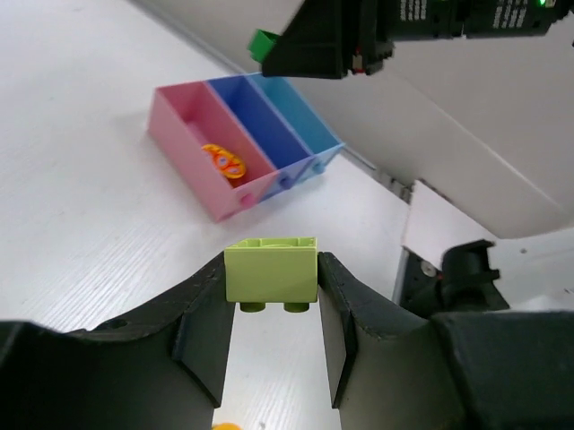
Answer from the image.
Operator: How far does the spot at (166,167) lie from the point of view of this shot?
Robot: Roughly 45cm from the viewpoint.
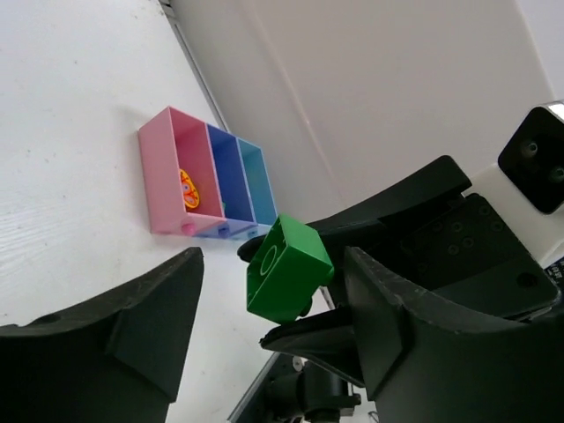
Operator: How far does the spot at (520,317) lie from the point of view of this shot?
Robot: Roughly 15cm from the viewpoint.
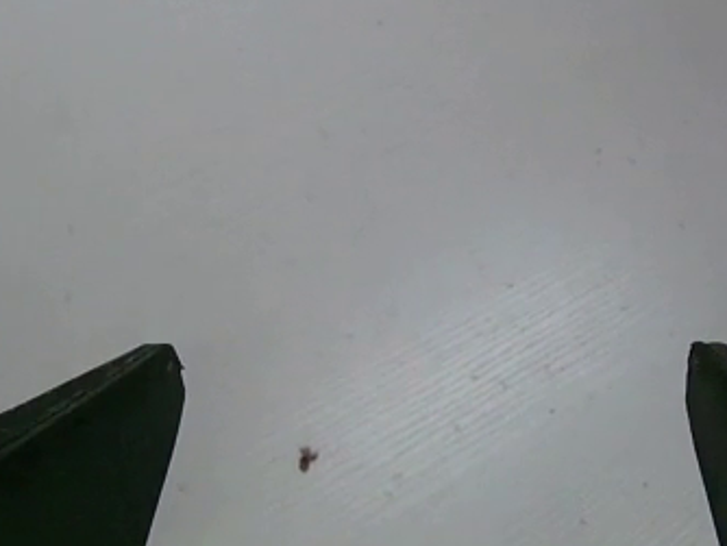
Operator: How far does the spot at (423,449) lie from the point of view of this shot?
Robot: Roughly 37cm from the viewpoint.
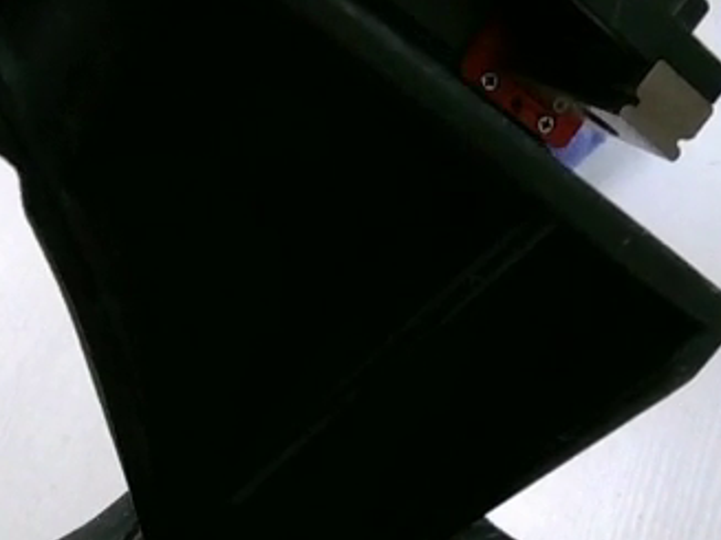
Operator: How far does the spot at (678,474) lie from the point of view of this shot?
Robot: Roughly 39cm from the viewpoint.
